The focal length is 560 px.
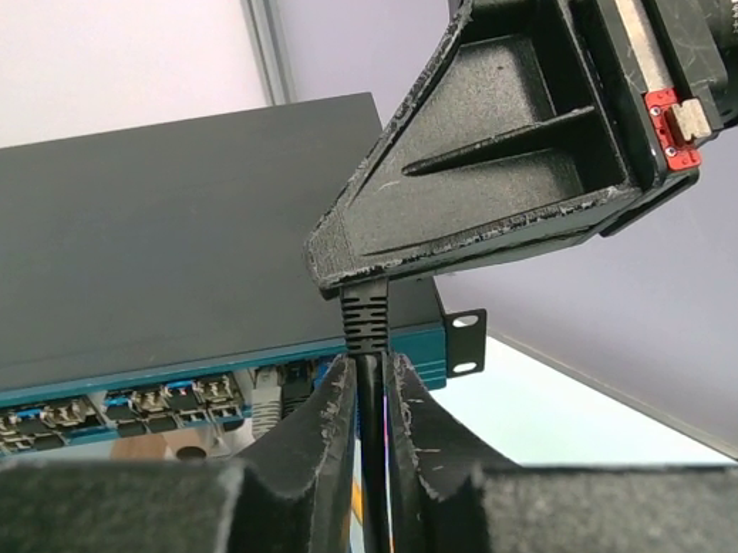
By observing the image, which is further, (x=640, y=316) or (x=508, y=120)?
(x=640, y=316)

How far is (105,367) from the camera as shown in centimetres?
25.0

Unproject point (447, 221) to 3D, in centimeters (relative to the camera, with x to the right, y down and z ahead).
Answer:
(2.0, -1.4, 14.5)

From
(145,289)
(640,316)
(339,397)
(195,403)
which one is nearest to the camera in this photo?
(339,397)

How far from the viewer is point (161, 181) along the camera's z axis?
0.39 metres

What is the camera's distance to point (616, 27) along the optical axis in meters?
0.13

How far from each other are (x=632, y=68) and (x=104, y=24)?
0.60 metres

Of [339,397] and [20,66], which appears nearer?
[339,397]

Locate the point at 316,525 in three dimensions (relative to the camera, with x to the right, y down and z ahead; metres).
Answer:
(-0.005, 0.025, 0.054)

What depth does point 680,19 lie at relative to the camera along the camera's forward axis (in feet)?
0.43

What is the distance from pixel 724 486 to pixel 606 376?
2.082 feet

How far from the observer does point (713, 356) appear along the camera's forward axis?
0.52 metres

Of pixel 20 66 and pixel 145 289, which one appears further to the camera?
pixel 20 66

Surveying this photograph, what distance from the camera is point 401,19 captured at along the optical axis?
573 millimetres

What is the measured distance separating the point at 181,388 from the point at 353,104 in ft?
0.96

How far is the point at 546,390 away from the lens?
1.914ft

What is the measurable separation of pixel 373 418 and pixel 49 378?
184 millimetres

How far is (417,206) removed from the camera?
0.481ft

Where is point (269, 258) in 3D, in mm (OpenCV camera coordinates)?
(-54, -10, 302)

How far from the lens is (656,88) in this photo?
130mm

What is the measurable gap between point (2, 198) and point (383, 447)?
0.38 m

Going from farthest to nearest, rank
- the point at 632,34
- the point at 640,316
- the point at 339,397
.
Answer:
the point at 640,316
the point at 632,34
the point at 339,397

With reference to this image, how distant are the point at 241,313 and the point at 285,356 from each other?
0.124ft
